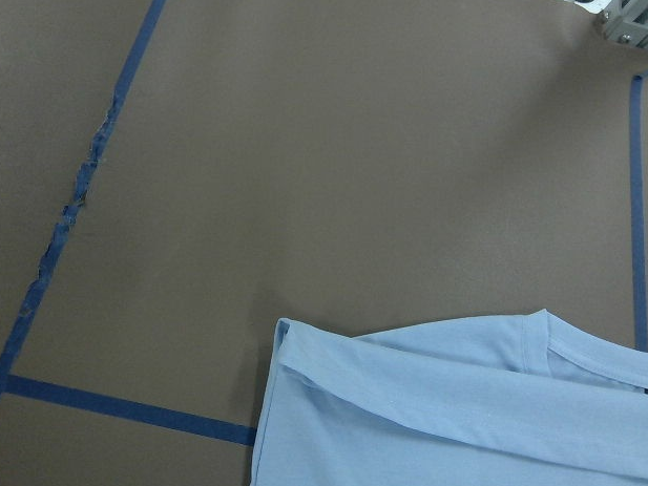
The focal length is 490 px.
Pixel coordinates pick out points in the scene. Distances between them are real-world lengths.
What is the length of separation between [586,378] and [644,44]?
11.82 inches

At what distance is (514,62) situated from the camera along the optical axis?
0.410 meters

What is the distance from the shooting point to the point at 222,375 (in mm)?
299

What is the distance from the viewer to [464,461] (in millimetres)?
295

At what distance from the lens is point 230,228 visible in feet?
1.082

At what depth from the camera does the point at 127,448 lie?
0.277 metres

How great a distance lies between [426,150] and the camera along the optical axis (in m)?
0.370

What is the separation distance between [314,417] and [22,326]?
18.4 centimetres

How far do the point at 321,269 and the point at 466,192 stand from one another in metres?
0.125

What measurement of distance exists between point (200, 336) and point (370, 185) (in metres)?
0.157

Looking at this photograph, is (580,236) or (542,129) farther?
(542,129)

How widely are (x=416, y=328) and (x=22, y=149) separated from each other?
290 mm

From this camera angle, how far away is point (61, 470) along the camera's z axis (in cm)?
26.9

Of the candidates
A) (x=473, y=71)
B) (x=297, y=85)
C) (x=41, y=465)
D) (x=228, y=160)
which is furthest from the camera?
(x=473, y=71)

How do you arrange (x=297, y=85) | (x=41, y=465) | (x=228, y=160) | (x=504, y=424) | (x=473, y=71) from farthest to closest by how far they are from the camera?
(x=473, y=71)
(x=297, y=85)
(x=228, y=160)
(x=504, y=424)
(x=41, y=465)

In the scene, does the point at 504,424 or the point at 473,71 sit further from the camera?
the point at 473,71

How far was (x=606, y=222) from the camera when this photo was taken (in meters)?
0.369

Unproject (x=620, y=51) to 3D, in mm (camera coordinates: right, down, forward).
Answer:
(260, -168, 429)

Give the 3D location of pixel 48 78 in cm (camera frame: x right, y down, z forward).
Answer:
(-19.8, -11.9, 34.9)

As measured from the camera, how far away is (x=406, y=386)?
30.4 centimetres

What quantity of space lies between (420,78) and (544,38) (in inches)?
4.96

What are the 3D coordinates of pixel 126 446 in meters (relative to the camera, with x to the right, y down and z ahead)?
(-0.113, 0.116, 0.278)

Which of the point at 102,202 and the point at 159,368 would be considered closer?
the point at 159,368
